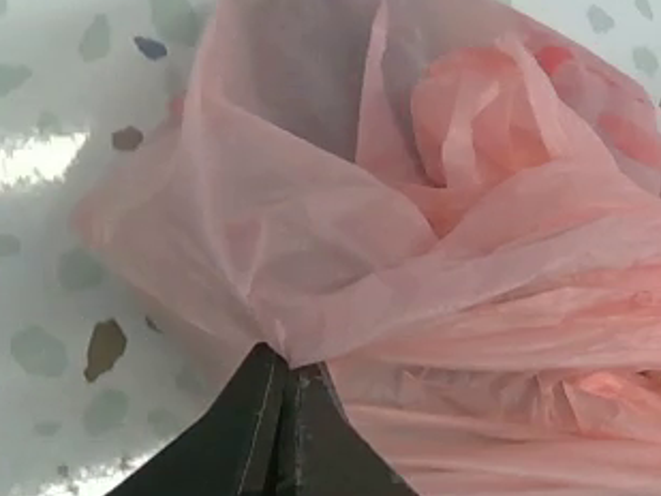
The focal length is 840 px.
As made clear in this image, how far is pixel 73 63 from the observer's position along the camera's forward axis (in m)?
0.265

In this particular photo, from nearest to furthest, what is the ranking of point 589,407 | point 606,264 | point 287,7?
point 606,264 < point 589,407 < point 287,7

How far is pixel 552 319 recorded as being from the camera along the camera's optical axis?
162mm

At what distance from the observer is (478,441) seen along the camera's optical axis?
17.3 centimetres

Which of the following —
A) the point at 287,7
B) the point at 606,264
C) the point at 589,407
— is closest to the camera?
the point at 606,264

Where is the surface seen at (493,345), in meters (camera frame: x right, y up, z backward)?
(0.031, -0.018, -0.159)

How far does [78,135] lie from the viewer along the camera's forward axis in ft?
0.871

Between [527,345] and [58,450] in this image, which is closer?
[527,345]

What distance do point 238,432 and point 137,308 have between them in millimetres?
180

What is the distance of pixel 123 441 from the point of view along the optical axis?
0.271 meters

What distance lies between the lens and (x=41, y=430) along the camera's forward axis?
26.1cm

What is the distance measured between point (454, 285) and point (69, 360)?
159 mm

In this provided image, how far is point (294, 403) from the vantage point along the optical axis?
0.113 m

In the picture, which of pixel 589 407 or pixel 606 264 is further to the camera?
pixel 589 407

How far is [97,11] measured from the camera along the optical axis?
0.268m

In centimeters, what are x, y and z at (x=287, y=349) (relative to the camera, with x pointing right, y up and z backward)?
(-0.7, -1.7, -13.9)

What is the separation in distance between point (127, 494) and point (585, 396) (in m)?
0.118

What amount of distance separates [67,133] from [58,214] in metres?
0.026

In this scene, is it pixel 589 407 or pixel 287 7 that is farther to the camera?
pixel 287 7

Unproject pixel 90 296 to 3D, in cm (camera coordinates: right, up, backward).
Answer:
(-7.7, -1.5, -26.8)

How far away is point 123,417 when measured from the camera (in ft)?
0.891

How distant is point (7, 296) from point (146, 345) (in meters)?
0.046
